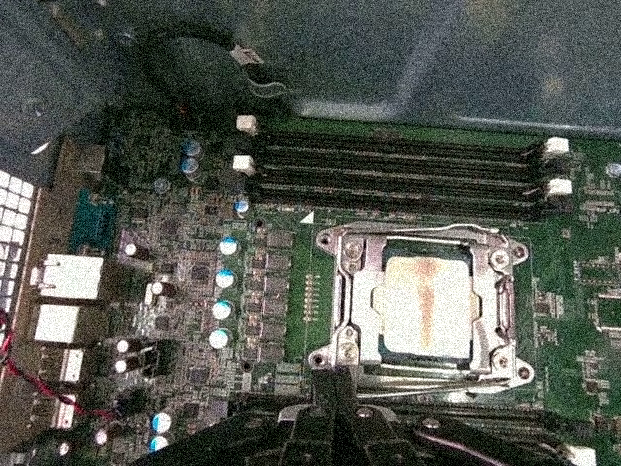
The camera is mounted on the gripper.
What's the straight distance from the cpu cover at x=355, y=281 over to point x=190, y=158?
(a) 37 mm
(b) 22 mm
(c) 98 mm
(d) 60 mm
c
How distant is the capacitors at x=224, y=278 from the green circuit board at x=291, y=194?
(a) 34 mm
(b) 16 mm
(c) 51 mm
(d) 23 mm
c
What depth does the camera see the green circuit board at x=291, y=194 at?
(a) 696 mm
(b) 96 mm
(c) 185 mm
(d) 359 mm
c
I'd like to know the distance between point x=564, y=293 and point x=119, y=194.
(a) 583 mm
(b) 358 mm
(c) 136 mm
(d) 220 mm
d
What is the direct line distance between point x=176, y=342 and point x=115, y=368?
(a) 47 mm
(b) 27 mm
b
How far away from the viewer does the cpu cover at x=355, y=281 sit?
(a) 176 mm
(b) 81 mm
a
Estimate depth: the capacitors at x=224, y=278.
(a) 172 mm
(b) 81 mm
a
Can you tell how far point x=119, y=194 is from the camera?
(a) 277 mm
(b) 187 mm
b
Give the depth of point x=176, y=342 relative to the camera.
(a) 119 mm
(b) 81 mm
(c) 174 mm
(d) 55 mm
c
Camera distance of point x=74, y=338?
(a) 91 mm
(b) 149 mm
b
